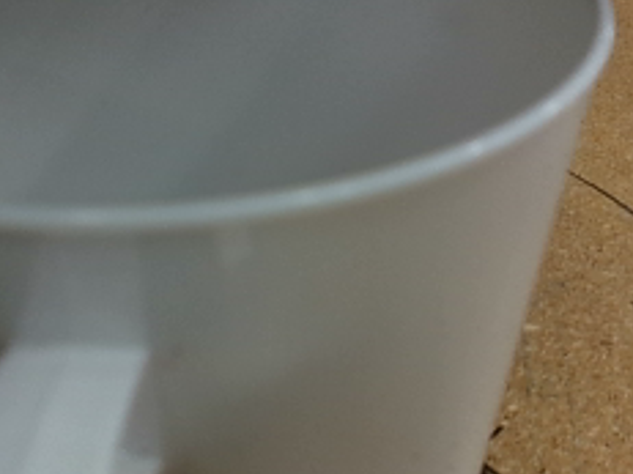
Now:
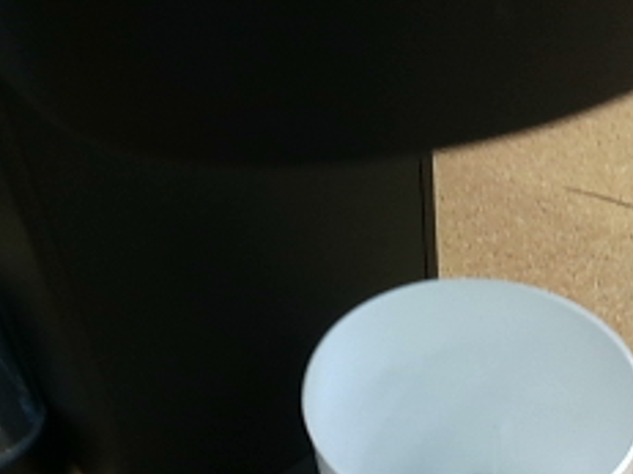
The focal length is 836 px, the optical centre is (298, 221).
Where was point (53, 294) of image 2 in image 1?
out of view
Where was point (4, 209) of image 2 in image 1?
out of view
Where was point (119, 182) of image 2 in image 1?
out of view
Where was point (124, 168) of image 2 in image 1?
out of view
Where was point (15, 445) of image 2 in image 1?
out of view
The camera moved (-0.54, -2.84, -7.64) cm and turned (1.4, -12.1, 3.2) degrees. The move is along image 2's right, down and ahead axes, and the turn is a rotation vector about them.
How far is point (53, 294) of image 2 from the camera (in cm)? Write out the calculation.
In image 1: out of view, so can't triangulate
Depth ≈ 19.6 cm
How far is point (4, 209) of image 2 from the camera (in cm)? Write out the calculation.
In image 1: out of view, so can't triangulate
Depth ≈ 19.1 cm
